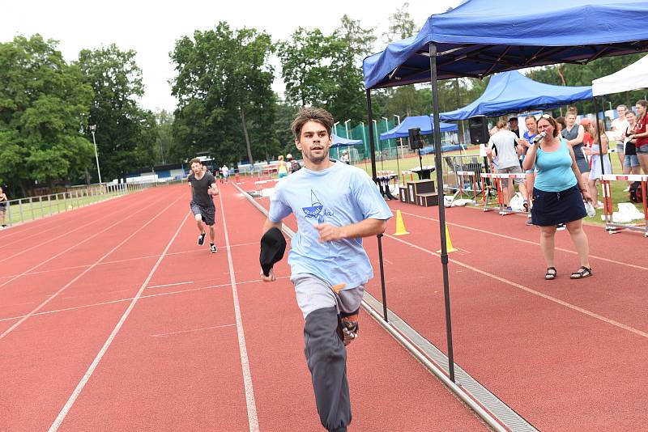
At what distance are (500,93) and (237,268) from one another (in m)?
10.1

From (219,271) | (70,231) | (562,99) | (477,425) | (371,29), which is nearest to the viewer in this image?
(477,425)

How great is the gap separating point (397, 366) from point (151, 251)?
34.8ft

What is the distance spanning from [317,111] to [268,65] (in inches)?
3010

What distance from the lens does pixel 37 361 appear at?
649 centimetres

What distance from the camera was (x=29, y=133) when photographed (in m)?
61.0

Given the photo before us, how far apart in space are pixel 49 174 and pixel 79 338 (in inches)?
2316

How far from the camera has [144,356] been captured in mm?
6230

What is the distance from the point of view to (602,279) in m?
7.16

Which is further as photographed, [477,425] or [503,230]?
[503,230]

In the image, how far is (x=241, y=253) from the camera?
12.7m

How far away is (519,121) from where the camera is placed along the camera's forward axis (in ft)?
58.0

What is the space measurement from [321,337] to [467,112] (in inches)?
665

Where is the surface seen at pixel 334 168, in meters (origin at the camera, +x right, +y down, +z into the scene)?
(0.06, -0.28, 3.84)

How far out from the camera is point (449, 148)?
55.8 metres

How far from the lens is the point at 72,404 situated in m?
5.09

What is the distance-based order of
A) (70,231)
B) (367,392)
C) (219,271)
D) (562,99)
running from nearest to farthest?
1. (367,392)
2. (219,271)
3. (562,99)
4. (70,231)

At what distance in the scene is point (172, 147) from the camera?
7919 cm

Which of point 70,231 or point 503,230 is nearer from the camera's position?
point 503,230

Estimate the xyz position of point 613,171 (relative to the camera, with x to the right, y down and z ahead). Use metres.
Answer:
(9.09, -1.41, 20.70)

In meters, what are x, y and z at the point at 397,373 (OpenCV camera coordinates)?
(0.55, 1.18, 4.96)

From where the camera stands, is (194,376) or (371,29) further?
(371,29)

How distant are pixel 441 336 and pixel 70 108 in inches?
2561
